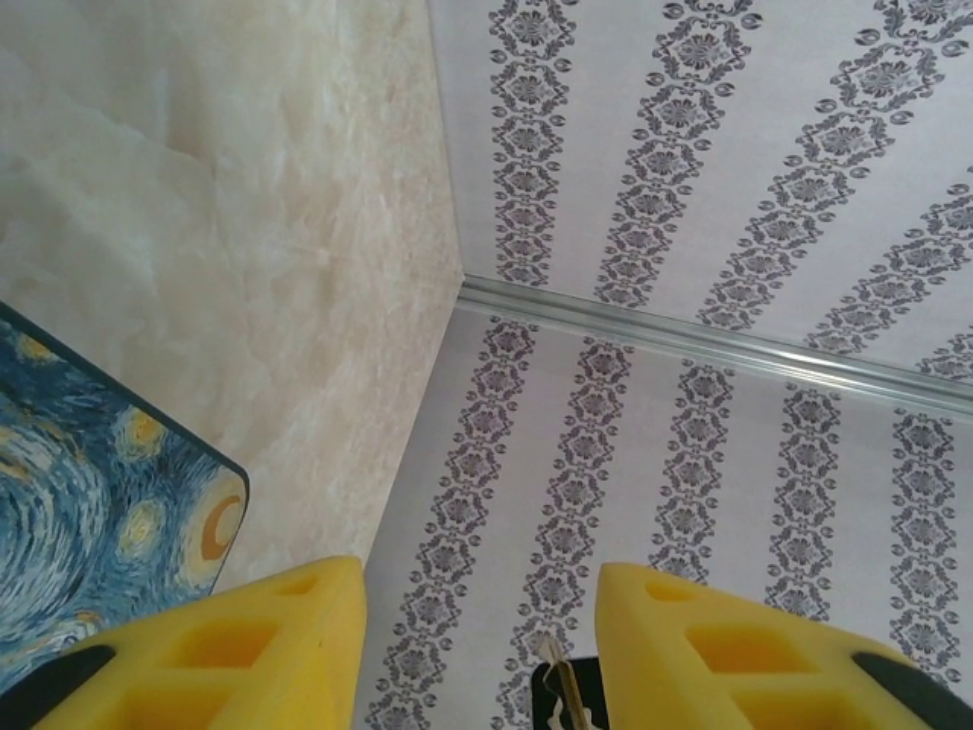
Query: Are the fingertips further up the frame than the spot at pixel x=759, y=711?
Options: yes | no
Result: yes
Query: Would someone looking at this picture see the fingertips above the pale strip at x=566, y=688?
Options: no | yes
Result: yes
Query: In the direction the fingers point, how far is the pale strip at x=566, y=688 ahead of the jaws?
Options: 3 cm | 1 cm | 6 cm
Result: 6 cm
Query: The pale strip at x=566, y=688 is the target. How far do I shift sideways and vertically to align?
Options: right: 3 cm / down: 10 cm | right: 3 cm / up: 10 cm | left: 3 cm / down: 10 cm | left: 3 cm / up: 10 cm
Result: right: 3 cm / down: 10 cm
